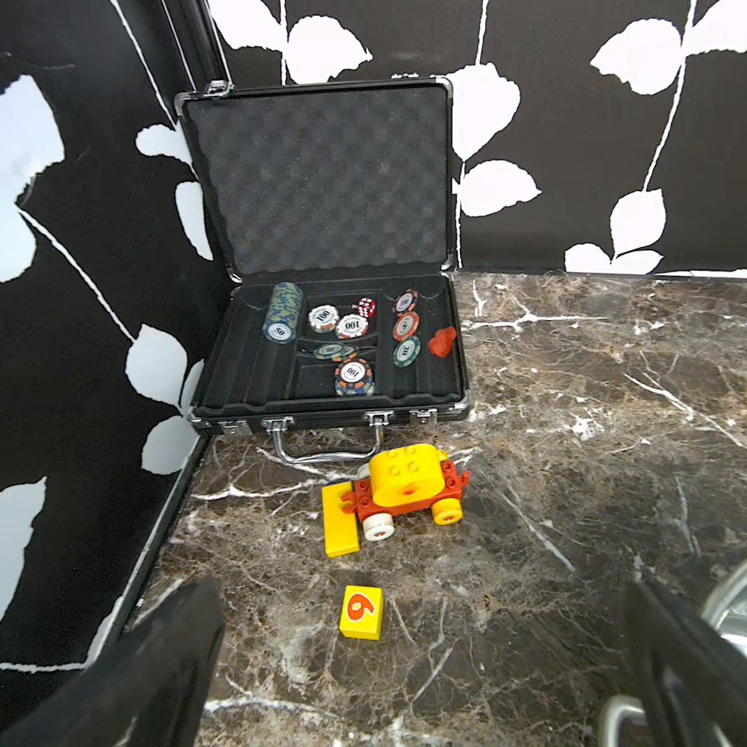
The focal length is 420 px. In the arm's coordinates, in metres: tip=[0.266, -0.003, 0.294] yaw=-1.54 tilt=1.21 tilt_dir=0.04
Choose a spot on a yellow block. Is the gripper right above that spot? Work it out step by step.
Yellow block: at (362, 610)
Going straight down, the gripper lands at: (426, 714)
Error right in the image ≈ -0.048 m
Error up in the image ≈ 0.058 m
Image right, in the arm's axes = (cos(yaw), sin(yaw)) = (cos(-1.54), sin(-1.54)) = (0.031, -1.000)
Image up, in the arm's axes = (-sin(yaw), cos(yaw)) = (1.000, 0.031)
Move = error right · image right + error up · image up = -0.048 · (0.031, -1.000) + 0.058 · (1.000, 0.031) = (0.057, 0.050) m
Goal = tip + move = (0.266, -0.003) + (0.057, 0.050) = (0.323, 0.047) m
Distance to move = √(0.057² + 0.050²) = 0.076 m
Lined up (within 0.02 m)? 0.076 ≥ 0.02, so no
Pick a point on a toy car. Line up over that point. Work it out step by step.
Toy car: at (404, 494)
Going straight down, the gripper lands at: (426, 714)
Error right in the image ≈ -0.018 m
Error up in the image ≈ 0.136 m
Image right, in the arm's axes = (cos(yaw), sin(yaw)) = (cos(-1.54), sin(-1.54)) = (0.031, -1.000)
Image up, in the arm's axes = (-sin(yaw), cos(yaw)) = (1.000, 0.031)
Move = error right · image right + error up · image up = -0.018 · (0.031, -1.000) + 0.136 · (1.000, 0.031) = (0.135, 0.022) m
Goal = tip + move = (0.266, -0.003) + (0.135, 0.022) = (0.401, 0.019) m
Distance to move = √(0.135² + 0.022²) = 0.137 m
Lined up to begin with (within 0.02 m)? 0.137 ≥ 0.02, so no
